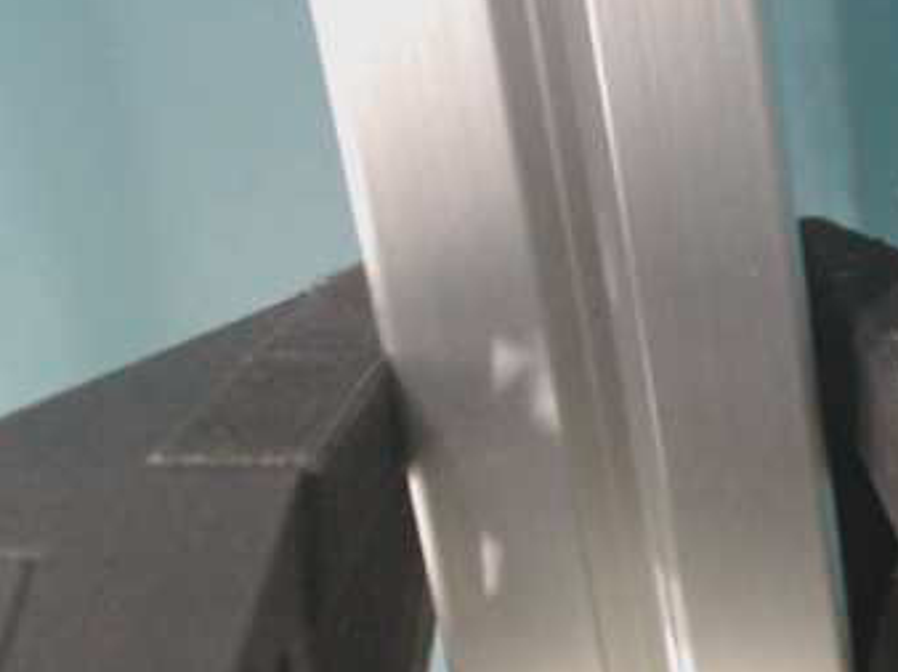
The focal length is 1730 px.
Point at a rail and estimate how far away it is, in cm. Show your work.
Position in the image: (559, 203)
Opposite edges: (344, 158), (770, 95)
Size in the image = sqrt((770 - 344)**2 + (158 - 95)**2) = 431 px
Real size ~ 2.8 cm
Depth = focal length * real size / size in the image = 1730 * 2.8 / 431 = 11.2 cm
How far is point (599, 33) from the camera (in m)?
0.11
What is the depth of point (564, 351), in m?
0.12
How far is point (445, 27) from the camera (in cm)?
11.1
